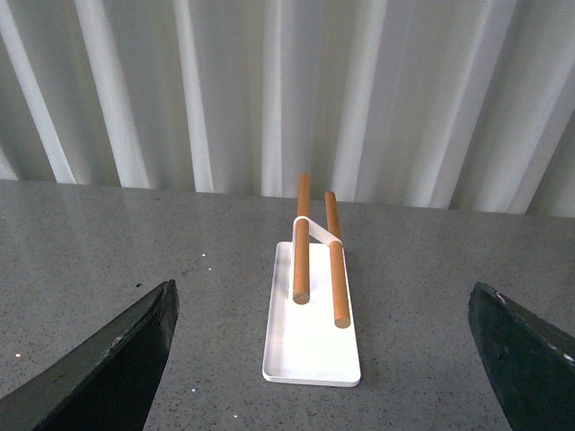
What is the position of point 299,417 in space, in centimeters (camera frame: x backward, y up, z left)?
(-34.6, -19.1, -1.2)

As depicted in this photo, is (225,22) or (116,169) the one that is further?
(116,169)

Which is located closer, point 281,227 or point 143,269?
point 143,269

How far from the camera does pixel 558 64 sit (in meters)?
0.56

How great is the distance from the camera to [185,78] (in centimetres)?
60.9

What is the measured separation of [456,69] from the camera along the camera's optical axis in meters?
0.59

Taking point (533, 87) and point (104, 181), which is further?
point (104, 181)

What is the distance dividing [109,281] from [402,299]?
41.1 cm

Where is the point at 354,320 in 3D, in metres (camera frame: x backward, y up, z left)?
(-0.459, -0.127, -0.086)

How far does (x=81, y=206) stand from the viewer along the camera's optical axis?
26.54 inches

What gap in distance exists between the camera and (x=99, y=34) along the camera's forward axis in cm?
57.3

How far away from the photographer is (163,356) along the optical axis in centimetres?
9.0

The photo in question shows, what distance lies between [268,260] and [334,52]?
364mm

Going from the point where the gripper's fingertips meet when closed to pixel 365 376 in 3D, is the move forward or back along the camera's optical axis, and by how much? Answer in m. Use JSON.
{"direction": "forward", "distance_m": 0.287}

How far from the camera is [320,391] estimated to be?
371mm

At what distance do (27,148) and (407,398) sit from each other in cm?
85.3

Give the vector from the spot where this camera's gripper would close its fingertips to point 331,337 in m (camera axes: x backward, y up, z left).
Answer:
(-0.327, -0.118, -0.044)

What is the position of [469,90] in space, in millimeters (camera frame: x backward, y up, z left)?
(-594, 219, -305)

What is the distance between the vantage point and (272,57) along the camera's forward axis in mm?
587

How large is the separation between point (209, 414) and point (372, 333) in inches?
8.26

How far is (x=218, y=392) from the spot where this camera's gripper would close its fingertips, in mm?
316

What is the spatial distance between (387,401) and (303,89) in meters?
0.49

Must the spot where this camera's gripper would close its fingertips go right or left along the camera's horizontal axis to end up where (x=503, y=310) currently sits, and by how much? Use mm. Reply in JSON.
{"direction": "right", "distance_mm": 43}

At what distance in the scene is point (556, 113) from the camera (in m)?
0.60

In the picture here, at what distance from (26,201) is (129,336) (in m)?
0.78

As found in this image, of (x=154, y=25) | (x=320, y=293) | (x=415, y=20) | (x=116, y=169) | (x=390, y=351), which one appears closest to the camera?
(x=390, y=351)

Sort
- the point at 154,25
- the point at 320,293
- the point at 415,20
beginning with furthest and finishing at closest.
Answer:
the point at 154,25 → the point at 415,20 → the point at 320,293
